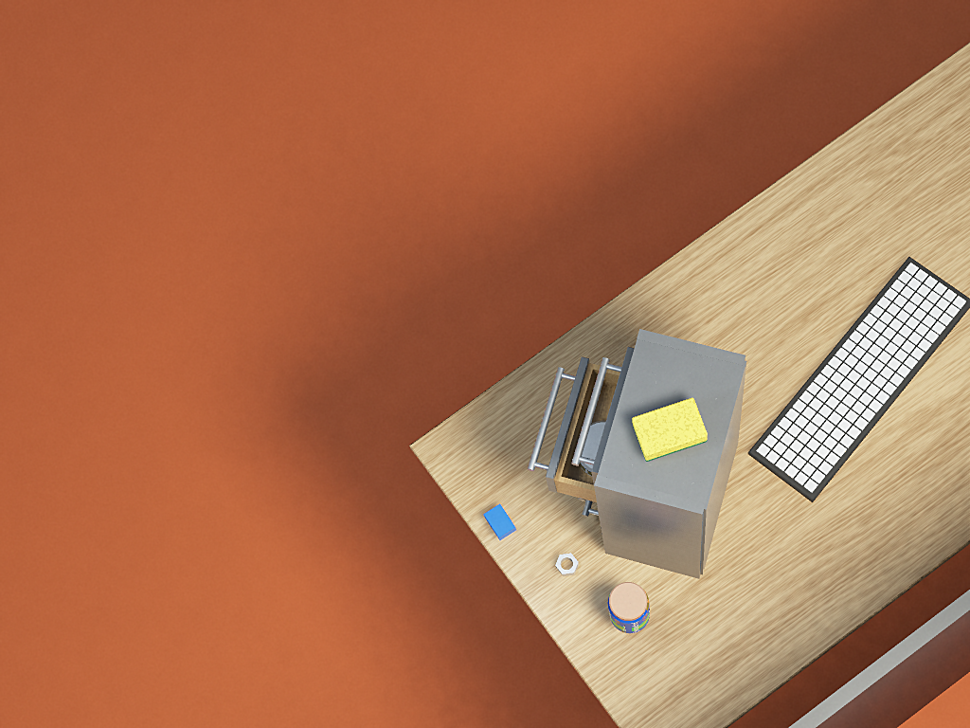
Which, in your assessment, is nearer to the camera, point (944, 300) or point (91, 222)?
point (944, 300)

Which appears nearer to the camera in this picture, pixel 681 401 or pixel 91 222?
pixel 681 401

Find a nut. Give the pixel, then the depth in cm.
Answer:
[564,558], 299.3 cm

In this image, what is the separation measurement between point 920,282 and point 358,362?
1.398 meters

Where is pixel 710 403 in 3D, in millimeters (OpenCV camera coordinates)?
(319, 55, 2632)

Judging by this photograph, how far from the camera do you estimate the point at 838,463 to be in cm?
299.8

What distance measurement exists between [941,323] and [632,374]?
67.2 cm

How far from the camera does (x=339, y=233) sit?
4.159 meters

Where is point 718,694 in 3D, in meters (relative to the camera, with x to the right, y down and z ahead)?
(0.364, 0.515, 2.911)

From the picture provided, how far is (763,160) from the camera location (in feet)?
13.502

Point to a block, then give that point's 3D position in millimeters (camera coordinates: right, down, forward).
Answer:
(499, 521), at (24, 255, 3012)

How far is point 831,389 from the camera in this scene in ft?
9.959

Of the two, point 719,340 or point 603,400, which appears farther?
point 719,340

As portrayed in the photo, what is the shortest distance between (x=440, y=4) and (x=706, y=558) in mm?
1841

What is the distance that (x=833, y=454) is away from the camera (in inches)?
118.11

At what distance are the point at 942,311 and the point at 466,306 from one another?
50.58 inches

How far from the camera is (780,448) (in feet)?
9.881

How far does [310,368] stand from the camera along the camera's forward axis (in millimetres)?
4062

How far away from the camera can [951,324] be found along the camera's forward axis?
3.054m
